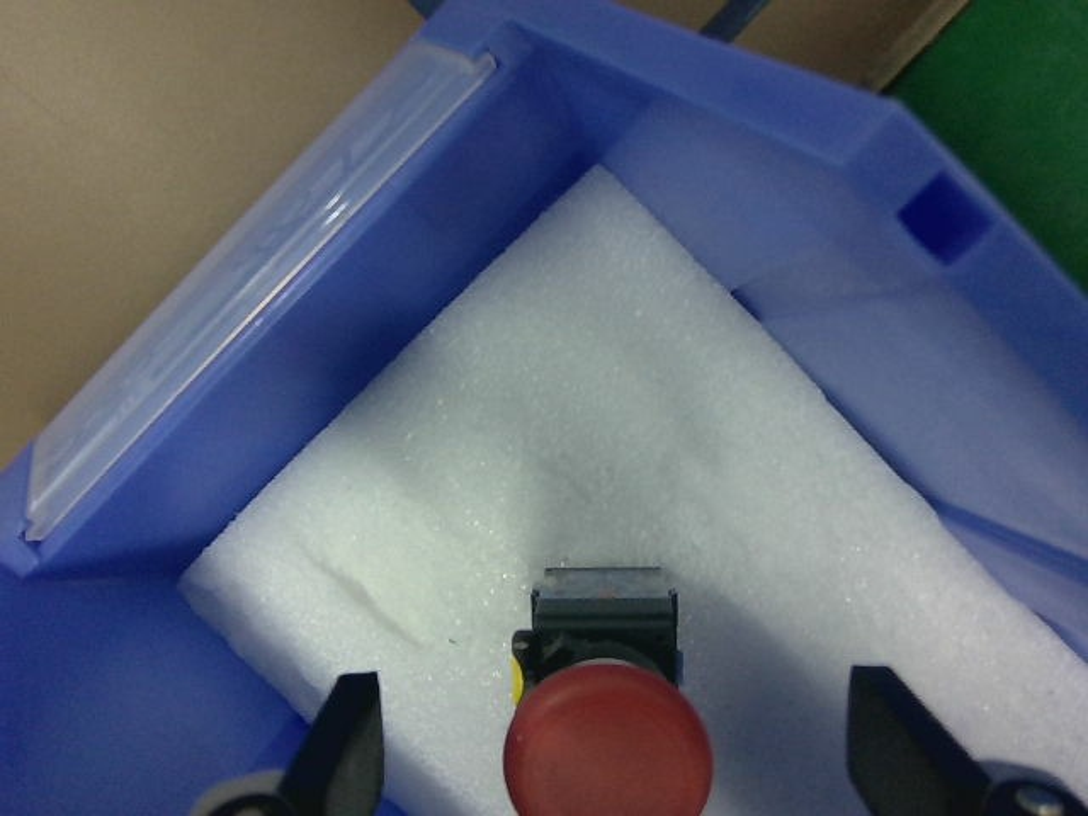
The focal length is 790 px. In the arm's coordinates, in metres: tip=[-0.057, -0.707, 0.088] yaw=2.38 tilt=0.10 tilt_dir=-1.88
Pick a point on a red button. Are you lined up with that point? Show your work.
Red button: pixel (606, 740)
Going straight down, the gripper lands at: (609, 693)
Error right in the image ≈ -0.001 m
Error up in the image ≈ -0.001 m
Image right, in the arm's axes = (cos(yaw), sin(yaw)) = (cos(2.38), sin(2.38)) = (-0.724, 0.690)
Image up, in the arm's axes = (-sin(yaw), cos(yaw)) = (-0.690, -0.724)
Move = error right × image right + error up × image up = -0.001 × (-0.724, 0.690) + (-0.001) × (-0.690, -0.724) = (0.001, 0.000) m
Goal = tip + move = (-0.057, -0.707) + (0.001, 0.000) = (-0.056, -0.707) m
Length of the move = √(0.001² + 0.000²) = 0.001 m
Lined up (within 0.02 m)? 0.001 < 0.02, so yes
